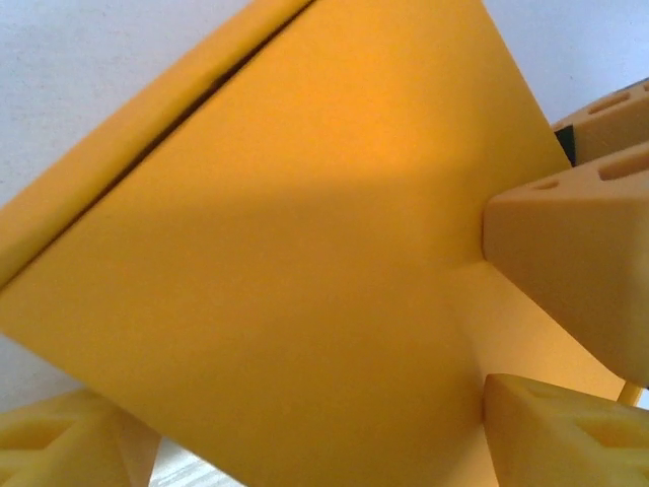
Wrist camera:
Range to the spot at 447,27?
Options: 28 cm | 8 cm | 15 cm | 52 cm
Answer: 8 cm
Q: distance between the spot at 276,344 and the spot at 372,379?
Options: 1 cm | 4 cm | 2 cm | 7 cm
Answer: 2 cm
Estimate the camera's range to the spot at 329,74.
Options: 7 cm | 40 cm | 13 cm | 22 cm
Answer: 7 cm
